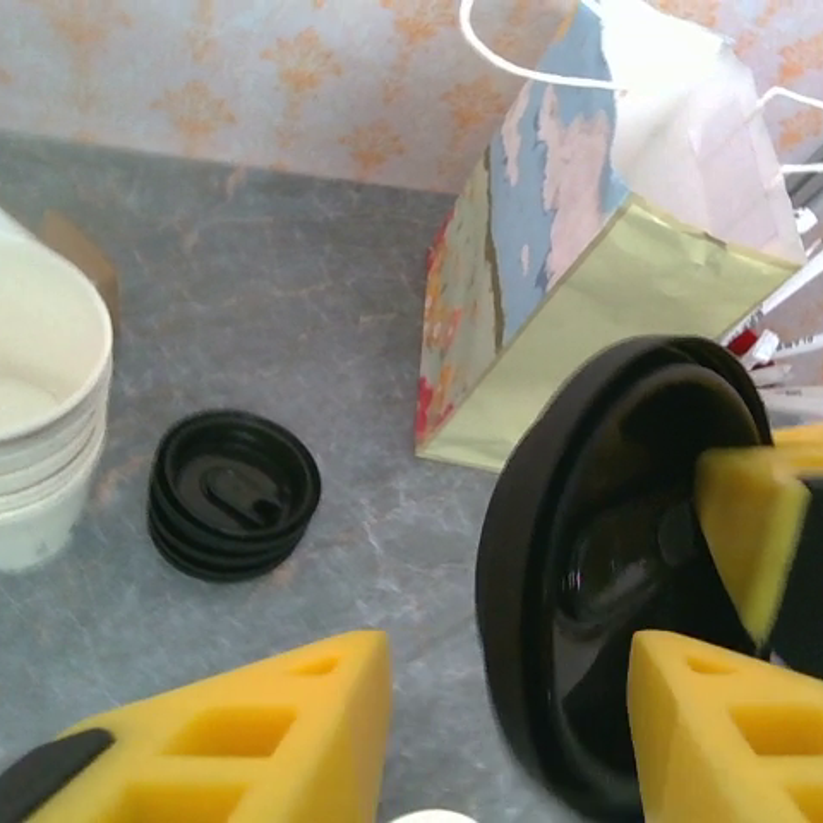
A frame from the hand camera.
**Question:** which direction should the robot hand go, and how much, to face the paper bag at pixel (612,223) straight on
Tell me briefly.
**Answer:** About 4.5 centimetres right and 1.7 centimetres up.

**Question:** What's the remaining forward stroke to the paper bag at pixel (612,223)? Tell me briefly.
**Answer:** 24.0 centimetres or so.

